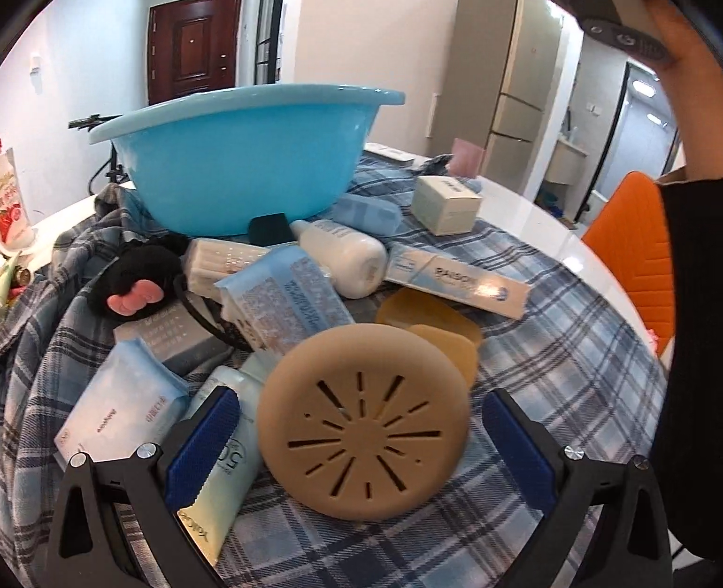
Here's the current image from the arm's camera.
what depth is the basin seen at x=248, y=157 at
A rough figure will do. 0.16 m
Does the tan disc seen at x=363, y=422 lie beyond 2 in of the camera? yep
